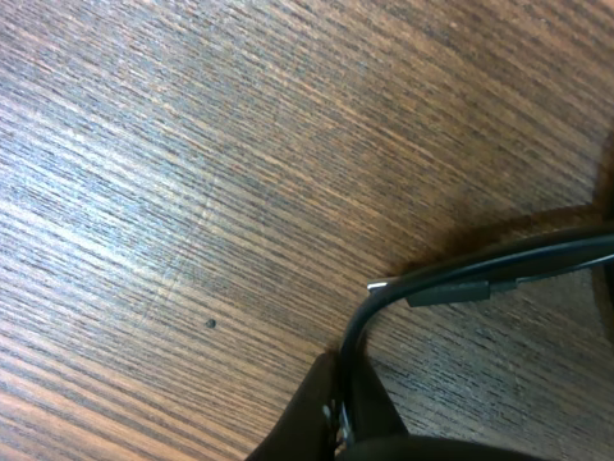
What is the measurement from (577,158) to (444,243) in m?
0.029

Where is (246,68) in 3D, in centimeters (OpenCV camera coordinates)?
(-1.1, -2.9, 7.6)

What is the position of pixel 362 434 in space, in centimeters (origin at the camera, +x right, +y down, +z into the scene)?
(0.8, 3.0, 6.1)

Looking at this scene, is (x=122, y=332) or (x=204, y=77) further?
(x=122, y=332)

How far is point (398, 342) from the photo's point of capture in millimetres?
92

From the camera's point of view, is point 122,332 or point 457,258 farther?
point 122,332

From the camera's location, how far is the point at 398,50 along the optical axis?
7.1 centimetres

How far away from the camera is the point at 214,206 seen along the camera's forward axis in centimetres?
8.7

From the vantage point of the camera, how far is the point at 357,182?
81mm

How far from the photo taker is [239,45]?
0.075m

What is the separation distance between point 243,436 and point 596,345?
3.48 inches

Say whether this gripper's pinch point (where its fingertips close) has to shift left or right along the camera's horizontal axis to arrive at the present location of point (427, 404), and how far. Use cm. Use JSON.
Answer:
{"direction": "right", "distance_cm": 2.1}

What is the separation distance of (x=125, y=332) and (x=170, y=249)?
0.026 meters

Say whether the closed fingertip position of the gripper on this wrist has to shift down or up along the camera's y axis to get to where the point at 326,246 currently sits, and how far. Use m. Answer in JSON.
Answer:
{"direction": "up", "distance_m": 0.031}

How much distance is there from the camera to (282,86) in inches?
3.01

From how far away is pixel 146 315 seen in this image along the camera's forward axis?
9.9 centimetres

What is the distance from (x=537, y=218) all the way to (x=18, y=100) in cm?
10.3

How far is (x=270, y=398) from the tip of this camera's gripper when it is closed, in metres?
0.021

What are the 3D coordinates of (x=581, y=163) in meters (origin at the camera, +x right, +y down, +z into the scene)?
(0.052, -0.013, 0.073)

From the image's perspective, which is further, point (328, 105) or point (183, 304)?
point (183, 304)

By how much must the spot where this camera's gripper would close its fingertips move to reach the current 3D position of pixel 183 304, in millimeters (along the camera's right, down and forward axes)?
(-36, -17, 2)

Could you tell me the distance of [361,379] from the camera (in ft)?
0.256

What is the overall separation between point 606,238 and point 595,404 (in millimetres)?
45

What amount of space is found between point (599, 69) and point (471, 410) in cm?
7.8

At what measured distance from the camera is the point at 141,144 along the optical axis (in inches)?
3.31
